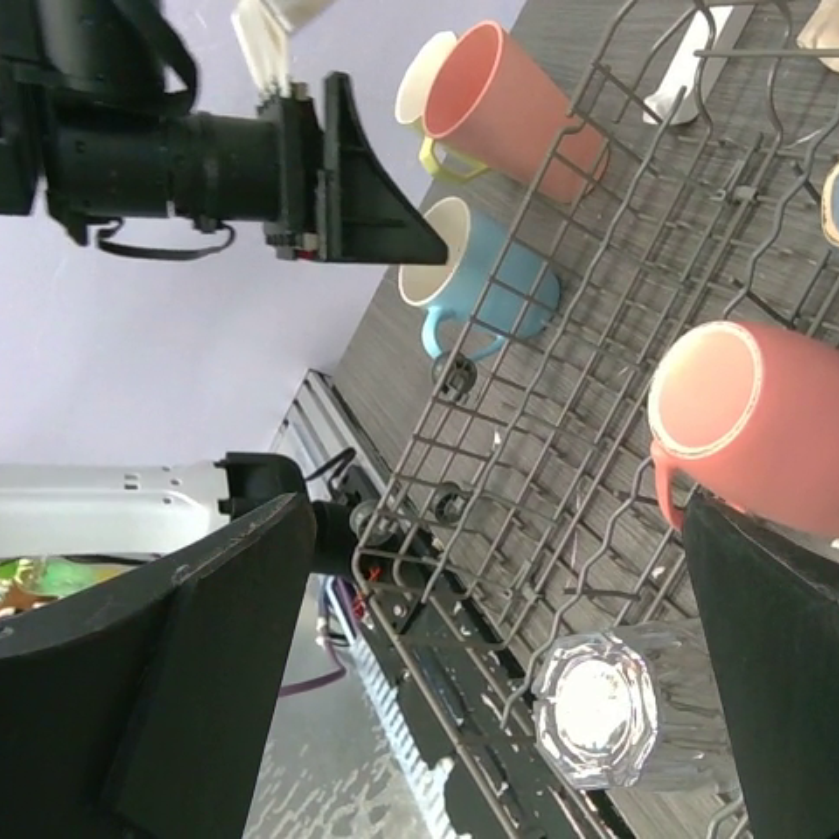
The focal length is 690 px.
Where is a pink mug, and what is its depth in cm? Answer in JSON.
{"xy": [493, 109], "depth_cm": 45.8}
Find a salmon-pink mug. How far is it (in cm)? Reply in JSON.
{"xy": [782, 423], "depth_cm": 25.2}
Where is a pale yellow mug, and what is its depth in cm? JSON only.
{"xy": [408, 97], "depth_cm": 58.4}
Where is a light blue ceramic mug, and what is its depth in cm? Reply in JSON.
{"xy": [443, 289], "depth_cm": 46.7}
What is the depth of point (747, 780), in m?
0.110
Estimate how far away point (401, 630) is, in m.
0.553
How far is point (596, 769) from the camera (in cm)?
28.2
